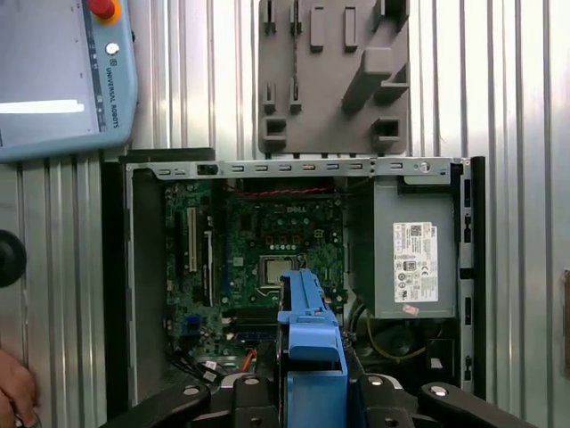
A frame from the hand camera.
**Question:** Find the distance between the blue carrier seen at (311, 334) and the camera. In centimeters, please. Round it. Leave out the unit.
**Answer:** 14

**Question:** Find the distance between point (393, 399) and the camera. In centimeters, please. Round it. Leave out the unit.
**Answer:** 10

**Question:** Find the distance between point (73, 368) and the camera. In centimeters, please. Round it. Leave out the unit.
**Answer:** 50

**Question:** Find the distance between point (29, 305) and the camera. In centimeters, please. Round it. Leave out the unit.
**Answer:** 50

**Question:** Find the distance between point (458, 411) and the camera. In centimeters, please. Round it. Leave out the unit.
**Answer:** 10

**Question:** Find the distance between point (554, 85) and the camera. In centimeters, please. Round it. Leave out the unit.
**Answer:** 49

**Question:** Where along the depth axis is point (356, 286), counting from the camera (centimeters)? Round it. Leave out the unit.
**Answer:** 44

**Question:** How far away does point (337, 285) sit from the point where this was shot (centimeters)? Round it. Leave out the unit.
**Answer:** 48

